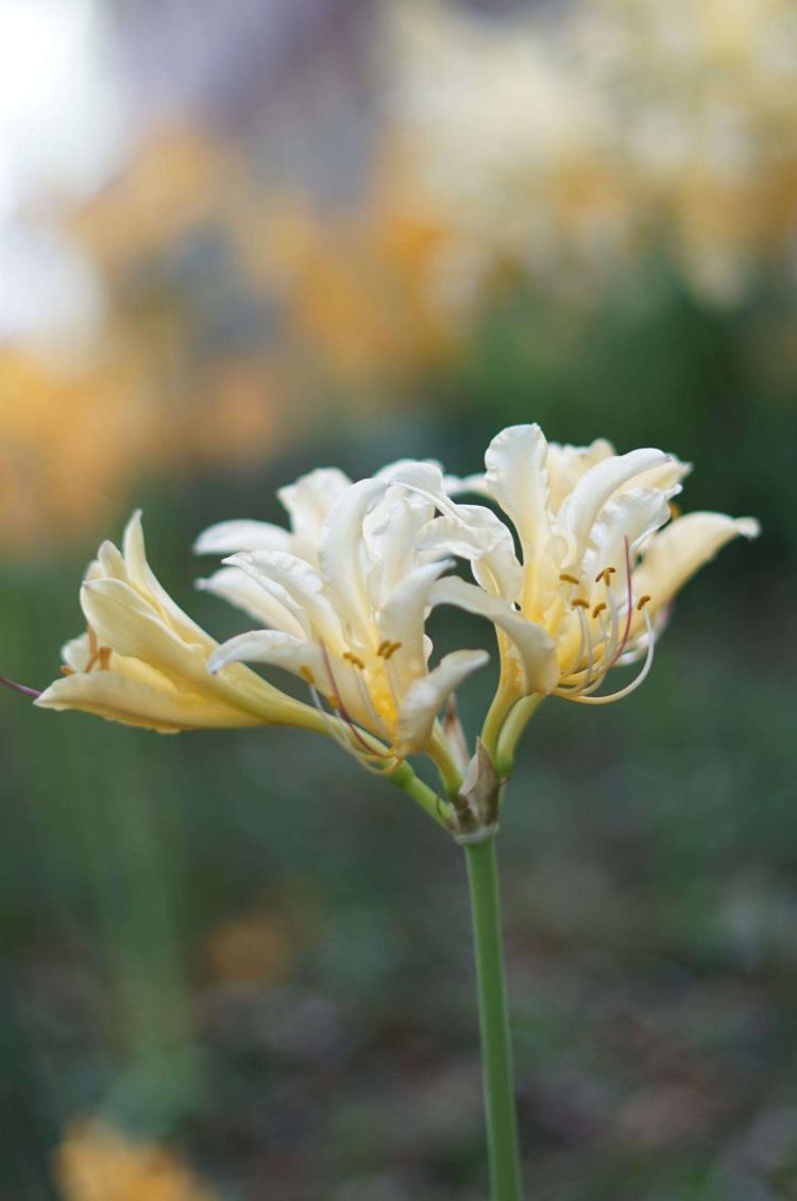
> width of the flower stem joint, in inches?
0.4in.
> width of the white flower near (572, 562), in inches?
2.3in.
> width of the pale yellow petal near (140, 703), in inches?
0.4in.
